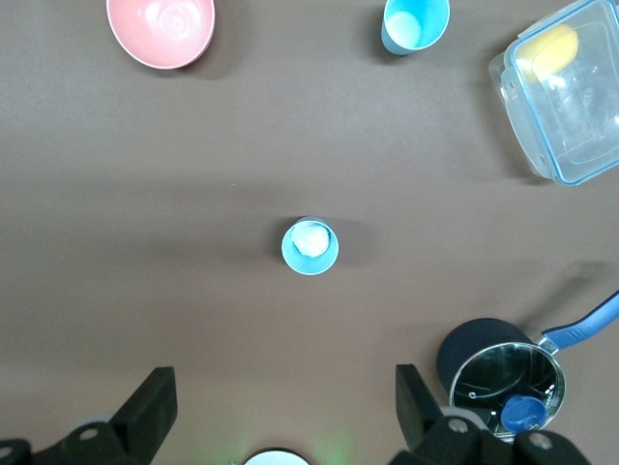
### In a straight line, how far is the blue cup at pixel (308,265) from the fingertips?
378 millimeters

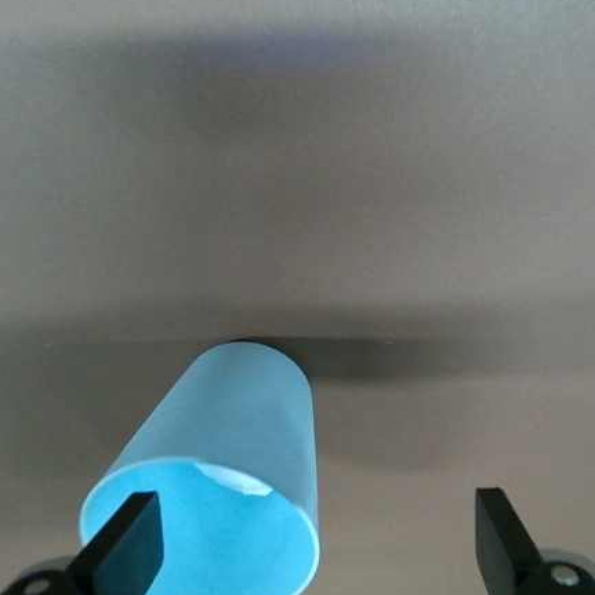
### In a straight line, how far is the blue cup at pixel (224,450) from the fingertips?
33 millimeters

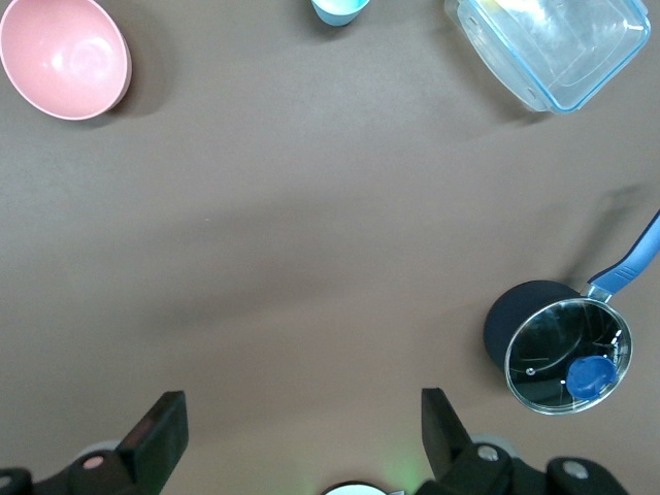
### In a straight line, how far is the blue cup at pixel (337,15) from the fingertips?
422 millimeters

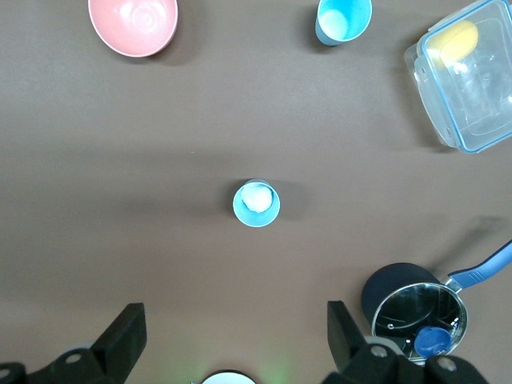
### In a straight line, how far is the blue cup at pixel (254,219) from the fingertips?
378 millimeters

